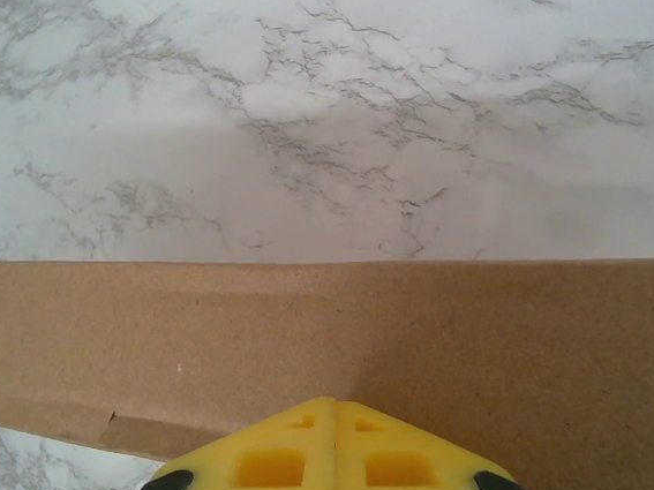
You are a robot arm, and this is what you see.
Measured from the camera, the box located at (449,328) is 9 centimetres away.
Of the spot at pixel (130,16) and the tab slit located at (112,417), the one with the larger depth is the spot at pixel (130,16).
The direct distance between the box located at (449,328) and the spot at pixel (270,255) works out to 22 centimetres.
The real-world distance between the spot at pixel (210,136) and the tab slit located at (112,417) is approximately 26 centimetres.
